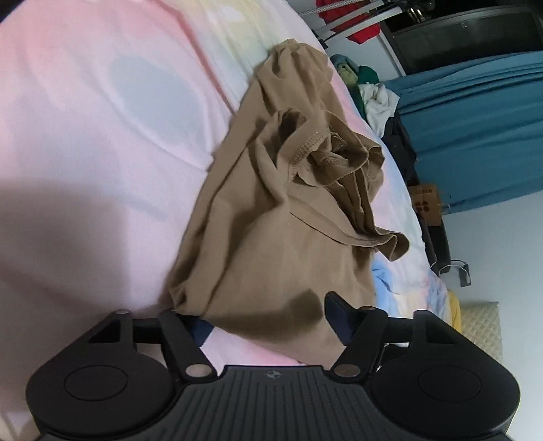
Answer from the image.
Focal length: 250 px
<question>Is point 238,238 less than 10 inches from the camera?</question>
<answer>Yes</answer>
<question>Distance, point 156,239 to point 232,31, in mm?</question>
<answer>About 252 millimetres apart.</answer>
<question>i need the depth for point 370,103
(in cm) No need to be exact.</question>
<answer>About 107 centimetres.</answer>
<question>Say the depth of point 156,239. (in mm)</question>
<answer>Looks like 122 millimetres.</answer>
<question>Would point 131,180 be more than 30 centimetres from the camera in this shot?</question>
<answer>No</answer>
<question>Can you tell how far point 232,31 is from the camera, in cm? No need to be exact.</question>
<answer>About 22 centimetres from the camera.</answer>
